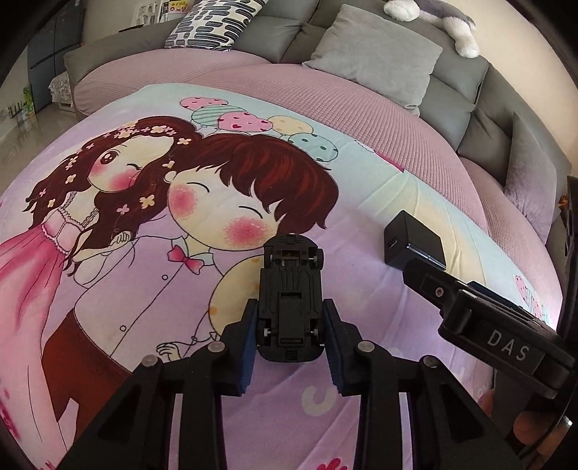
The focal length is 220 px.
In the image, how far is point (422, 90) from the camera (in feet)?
1.60

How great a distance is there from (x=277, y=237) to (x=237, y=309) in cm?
5.0

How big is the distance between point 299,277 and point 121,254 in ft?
0.39

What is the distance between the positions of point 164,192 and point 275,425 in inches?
6.91

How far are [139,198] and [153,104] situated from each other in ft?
0.63

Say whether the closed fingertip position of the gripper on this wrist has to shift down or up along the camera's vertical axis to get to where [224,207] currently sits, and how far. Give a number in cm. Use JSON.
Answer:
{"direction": "up", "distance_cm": 6.5}

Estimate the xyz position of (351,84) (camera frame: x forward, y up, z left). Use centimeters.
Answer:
(49.4, 47.5, -18.4)

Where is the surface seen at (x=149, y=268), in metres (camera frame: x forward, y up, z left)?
(0.123, -0.012, 0.089)

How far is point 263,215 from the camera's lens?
160 millimetres

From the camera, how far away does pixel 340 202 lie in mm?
187

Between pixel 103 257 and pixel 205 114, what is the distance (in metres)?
0.20

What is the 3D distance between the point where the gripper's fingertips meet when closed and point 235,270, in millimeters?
40

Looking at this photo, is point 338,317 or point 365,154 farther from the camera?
point 365,154

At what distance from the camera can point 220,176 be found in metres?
0.17

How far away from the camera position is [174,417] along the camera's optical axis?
8.2cm

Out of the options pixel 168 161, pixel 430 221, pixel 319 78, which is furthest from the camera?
pixel 319 78

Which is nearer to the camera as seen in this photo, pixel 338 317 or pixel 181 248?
pixel 338 317

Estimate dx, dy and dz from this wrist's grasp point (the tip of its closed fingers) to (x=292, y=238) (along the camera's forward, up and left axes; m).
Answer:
(0.003, 0.041, -0.003)

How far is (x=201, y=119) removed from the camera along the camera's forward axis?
8.22 inches

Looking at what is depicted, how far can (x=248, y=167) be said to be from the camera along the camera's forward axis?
0.595ft

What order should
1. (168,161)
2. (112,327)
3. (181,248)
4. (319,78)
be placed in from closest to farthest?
(112,327) → (181,248) → (168,161) → (319,78)

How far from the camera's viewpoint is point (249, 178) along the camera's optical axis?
0.574 ft

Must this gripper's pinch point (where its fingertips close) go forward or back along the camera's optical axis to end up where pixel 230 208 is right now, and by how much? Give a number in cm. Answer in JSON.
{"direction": "forward", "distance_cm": 2.6}

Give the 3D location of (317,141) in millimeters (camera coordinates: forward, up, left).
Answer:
(240, 128, -35)

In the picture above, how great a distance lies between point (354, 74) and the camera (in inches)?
19.74

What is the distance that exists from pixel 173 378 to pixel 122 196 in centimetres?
14.9

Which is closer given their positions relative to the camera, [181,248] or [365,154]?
[181,248]
